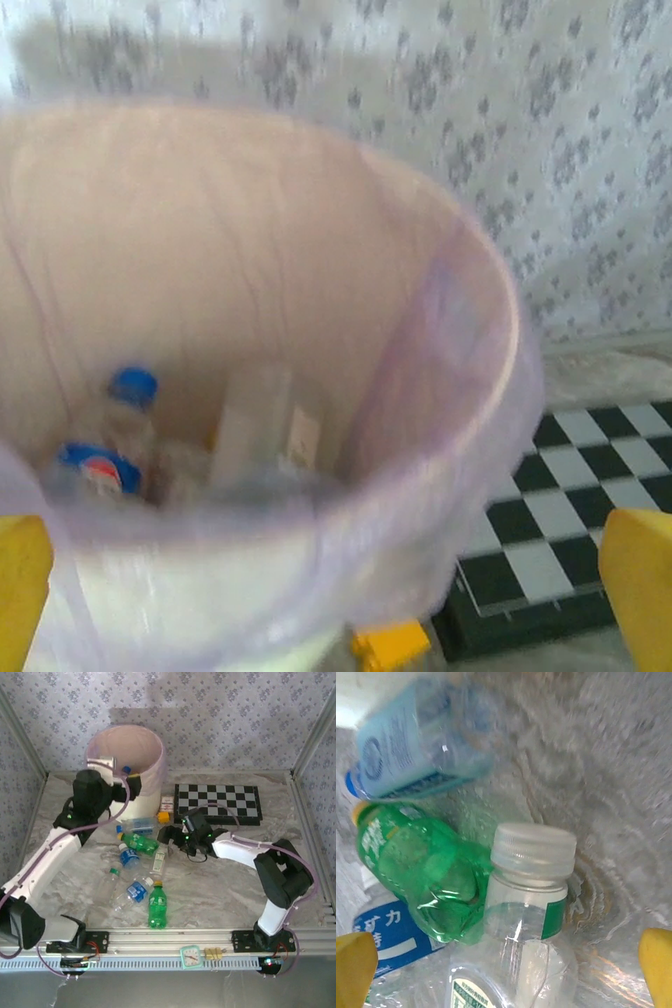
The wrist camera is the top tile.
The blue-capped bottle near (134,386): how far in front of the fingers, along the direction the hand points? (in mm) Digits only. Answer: 261
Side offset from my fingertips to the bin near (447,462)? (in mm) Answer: right: 34
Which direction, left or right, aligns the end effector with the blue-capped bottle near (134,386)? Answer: left
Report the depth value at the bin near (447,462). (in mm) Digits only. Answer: 148
